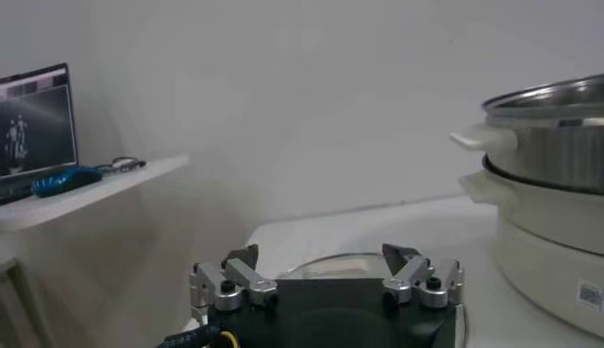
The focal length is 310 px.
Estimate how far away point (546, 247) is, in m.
0.30
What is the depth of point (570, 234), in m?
0.28
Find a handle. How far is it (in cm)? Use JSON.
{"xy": [492, 139], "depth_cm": 30.9}
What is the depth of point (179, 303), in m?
0.88
